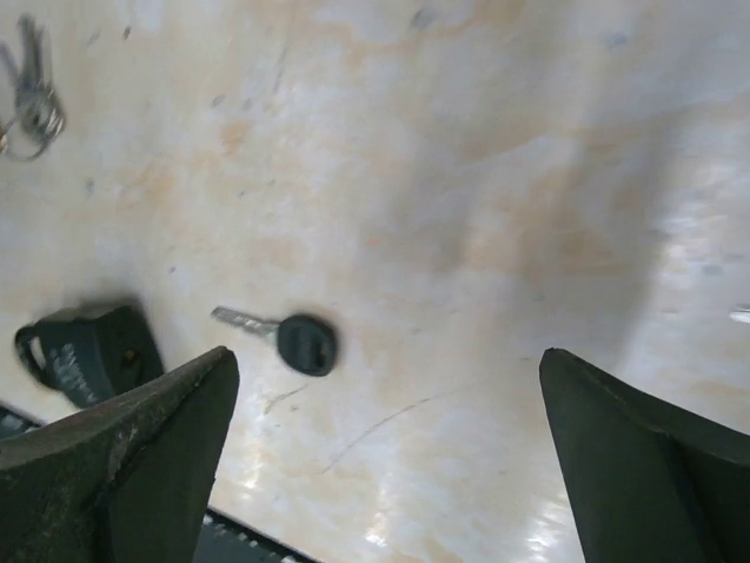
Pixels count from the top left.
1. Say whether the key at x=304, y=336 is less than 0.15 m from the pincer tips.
yep
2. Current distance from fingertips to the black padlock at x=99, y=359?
6.2 in.
